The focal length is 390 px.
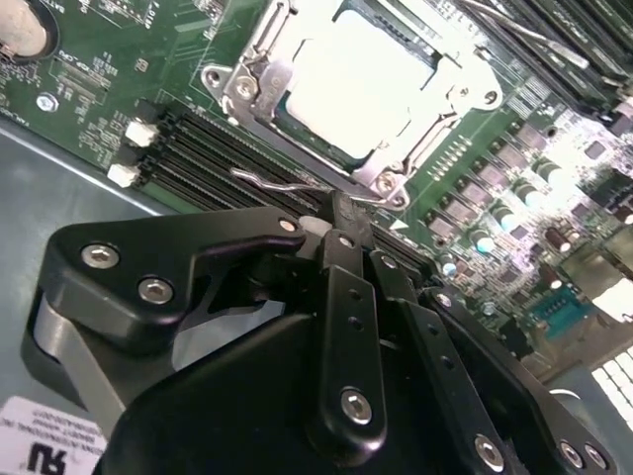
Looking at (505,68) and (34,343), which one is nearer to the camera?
(34,343)

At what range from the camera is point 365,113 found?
0.153m

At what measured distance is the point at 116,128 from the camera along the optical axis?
0.543 ft

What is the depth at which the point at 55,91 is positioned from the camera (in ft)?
0.519

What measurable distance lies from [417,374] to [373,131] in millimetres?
104

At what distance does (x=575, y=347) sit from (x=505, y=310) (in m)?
0.036

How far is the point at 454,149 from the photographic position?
168 millimetres

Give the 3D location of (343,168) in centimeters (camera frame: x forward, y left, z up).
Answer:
(16.9, -1.2, 2.9)

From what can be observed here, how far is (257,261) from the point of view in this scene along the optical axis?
0.345ft

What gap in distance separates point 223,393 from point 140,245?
35mm

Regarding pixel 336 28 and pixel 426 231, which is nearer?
pixel 336 28

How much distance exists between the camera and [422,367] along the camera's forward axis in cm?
8.1

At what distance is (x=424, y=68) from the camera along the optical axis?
0.145 metres

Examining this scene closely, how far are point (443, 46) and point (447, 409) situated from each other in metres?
0.128

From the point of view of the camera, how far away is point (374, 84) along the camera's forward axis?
14.8 cm

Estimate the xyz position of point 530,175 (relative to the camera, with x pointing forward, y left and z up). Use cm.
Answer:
(17.4, -9.7, 2.7)

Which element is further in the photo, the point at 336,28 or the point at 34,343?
the point at 336,28

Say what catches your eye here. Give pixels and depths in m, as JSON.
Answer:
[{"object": "metal-framed socket", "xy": [259, 83], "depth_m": 0.150}, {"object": "green motherboard", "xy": [90, 94], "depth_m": 0.158}]
